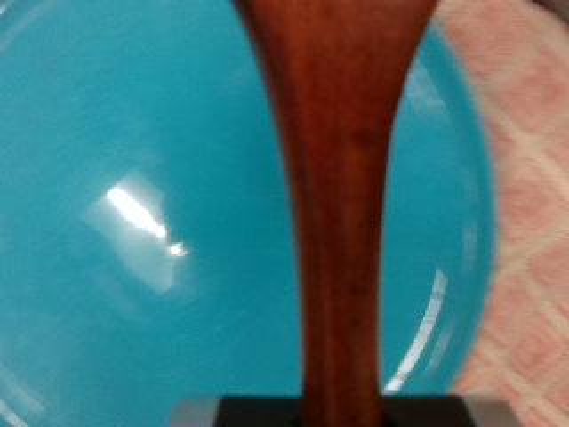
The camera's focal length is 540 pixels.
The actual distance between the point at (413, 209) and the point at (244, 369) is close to 6.8 cm.
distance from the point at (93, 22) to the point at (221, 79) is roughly 3.9 cm
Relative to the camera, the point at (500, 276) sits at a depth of 15.0 cm.
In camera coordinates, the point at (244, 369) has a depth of 16.0 cm.
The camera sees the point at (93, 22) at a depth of 15.2 cm.
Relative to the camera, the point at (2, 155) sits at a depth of 15.8 cm.
